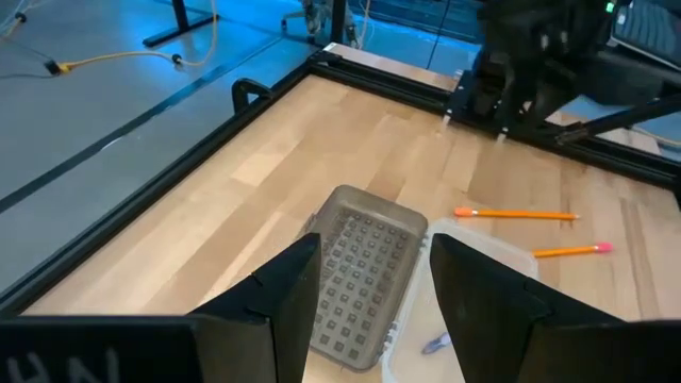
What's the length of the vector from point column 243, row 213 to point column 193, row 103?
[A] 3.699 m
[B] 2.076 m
B
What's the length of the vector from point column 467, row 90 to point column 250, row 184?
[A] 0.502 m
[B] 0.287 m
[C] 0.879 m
A
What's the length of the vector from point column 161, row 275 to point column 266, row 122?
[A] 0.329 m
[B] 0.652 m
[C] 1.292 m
A
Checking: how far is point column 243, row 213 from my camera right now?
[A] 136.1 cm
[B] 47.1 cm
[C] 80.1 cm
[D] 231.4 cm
B
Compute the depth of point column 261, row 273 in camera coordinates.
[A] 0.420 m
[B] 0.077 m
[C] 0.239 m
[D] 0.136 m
B
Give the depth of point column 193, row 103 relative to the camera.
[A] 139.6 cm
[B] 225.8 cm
B
